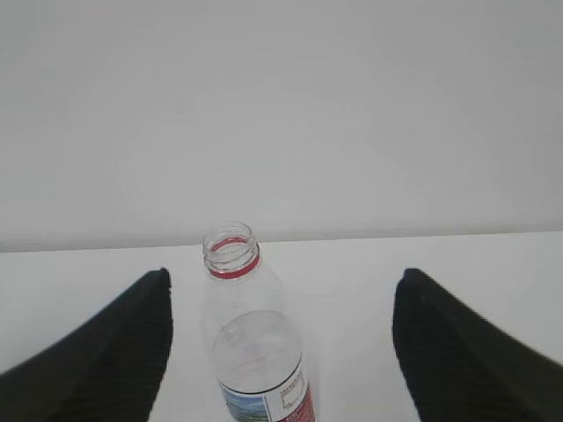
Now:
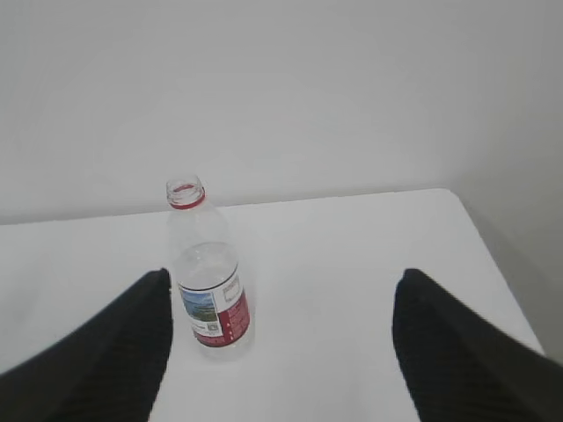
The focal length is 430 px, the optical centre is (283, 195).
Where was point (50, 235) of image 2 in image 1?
[80, 269]
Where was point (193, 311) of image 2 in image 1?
[239, 417]
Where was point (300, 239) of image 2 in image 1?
[379, 295]
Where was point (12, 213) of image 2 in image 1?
[44, 239]
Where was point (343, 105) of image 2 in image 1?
[441, 122]
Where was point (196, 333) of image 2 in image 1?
out of view
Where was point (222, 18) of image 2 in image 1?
[288, 9]
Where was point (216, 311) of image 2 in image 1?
[270, 420]
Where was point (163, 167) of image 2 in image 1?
[210, 194]
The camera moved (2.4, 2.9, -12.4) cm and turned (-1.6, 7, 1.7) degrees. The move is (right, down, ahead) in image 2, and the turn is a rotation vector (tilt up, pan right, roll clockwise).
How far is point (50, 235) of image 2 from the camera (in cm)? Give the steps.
Match in image 1: (80, 269)
Lens distortion: small
Without the rotation = (80, 269) rotated by (1.6, -7, -1.7) degrees = (15, 269)
Shift in x = 15 − 50 = -35 px
Pixels from centre = 15 − 283 = -268 px
Depth = (focal length × move right − pixels from centre × move ahead) / shift = (430 × 2.4 − (-268) × (-12.4)) / (-35) = (1032 − 3323.2) / (-35) = -2291.2 / (-35) = 65.5 cm
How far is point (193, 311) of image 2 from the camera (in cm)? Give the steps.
Match in image 1: (239, 417)
Lens distortion: small
Without the rotation = (239, 417) rotated by (1.6, -7, -1.7) degrees = (193, 408)
Shift in y = 408 − 311 = 97 px
Pixels from centre = 408 − 195 = 213 px
Depth = (focal length × move down − pixels from centre × move ahead) / shift = (430 × 2.9 − 213 × (-12.4)) / 97 = (1247 − (-2641.2)) / 97 = 3888.2 / 97 = 40.1 cm
